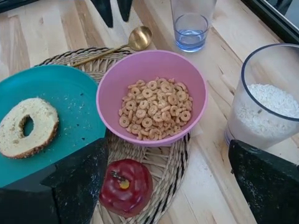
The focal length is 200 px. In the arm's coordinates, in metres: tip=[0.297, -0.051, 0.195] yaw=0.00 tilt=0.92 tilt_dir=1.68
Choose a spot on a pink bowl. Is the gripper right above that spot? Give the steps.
Pink bowl: pixel (152, 96)
Going straight down, the gripper lands at: (179, 202)
Offset right in the picture: about -0.032 m
Offset up in the picture: about 0.149 m
Picture right, in the arm's axes = (cos(yaw), sin(yaw)) = (cos(0.00), sin(0.00)) = (1.000, 0.000)
Picture up, in the arm's axes = (-sin(yaw), cos(yaw)) = (0.000, 1.000)
Move = offset right * picture right + offset up * picture up = -0.032 * (1.000, 0.000) + 0.149 * (0.000, 1.000) = (-0.032, 0.149) m
Goal = tip + move = (0.297, -0.051) + (-0.032, 0.149) = (0.265, 0.098) m
Length of the move = sqrt((-0.032)^2 + 0.149^2) = 0.152 m
Lined up (within 0.02 m)? 0.152 >= 0.02, so no
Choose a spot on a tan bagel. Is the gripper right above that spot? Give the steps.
Tan bagel: pixel (26, 127)
Going straight down, the gripper lands at: (179, 202)
Offset right in the picture: about -0.248 m
Offset up in the picture: about 0.113 m
Picture right, in the arm's axes = (cos(yaw), sin(yaw)) = (cos(0.00), sin(0.00)) = (1.000, 0.000)
Picture up, in the arm's axes = (-sin(yaw), cos(yaw)) = (0.000, 1.000)
Move = offset right * picture right + offset up * picture up = -0.248 * (1.000, 0.000) + 0.113 * (0.000, 1.000) = (-0.248, 0.113) m
Goal = tip + move = (0.297, -0.051) + (-0.248, 0.113) = (0.049, 0.062) m
Length of the move = sqrt((-0.248)^2 + 0.113^2) = 0.273 m
Lined up (within 0.02 m)? 0.273 >= 0.02, so no
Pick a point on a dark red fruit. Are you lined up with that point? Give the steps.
Dark red fruit: pixel (125, 186)
Going straight down, the gripper lands at: (179, 202)
Offset right in the picture: about -0.059 m
Offset up in the picture: about 0.007 m
Picture right, in the arm's axes = (cos(yaw), sin(yaw)) = (cos(0.00), sin(0.00)) = (1.000, 0.000)
Picture up, in the arm's axes = (-sin(yaw), cos(yaw)) = (0.000, 1.000)
Move = offset right * picture right + offset up * picture up = -0.059 * (1.000, 0.000) + 0.007 * (0.000, 1.000) = (-0.059, 0.007) m
Goal = tip + move = (0.297, -0.051) + (-0.059, 0.007) = (0.238, -0.044) m
Length of the move = sqrt((-0.059)^2 + 0.007^2) = 0.059 m
Lined up (within 0.02 m)? 0.059 >= 0.02, so no
